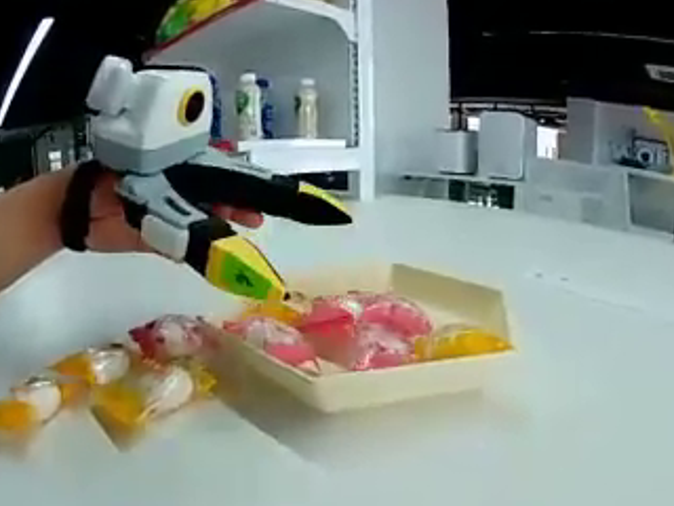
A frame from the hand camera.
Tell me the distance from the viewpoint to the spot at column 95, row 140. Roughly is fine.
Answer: 26 cm
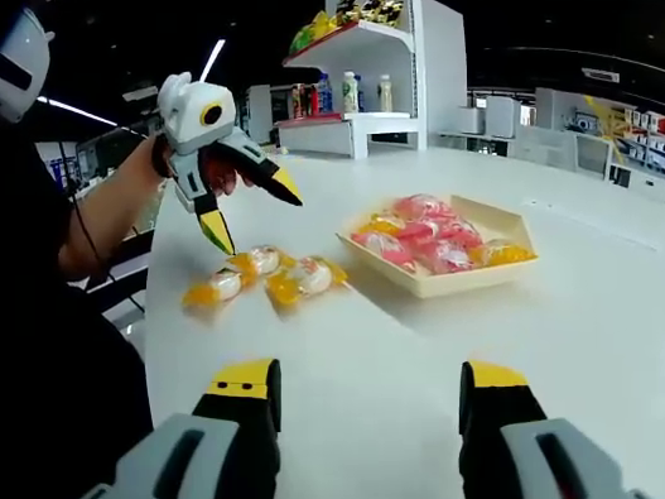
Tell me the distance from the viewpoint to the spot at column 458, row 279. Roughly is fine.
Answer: 18 cm
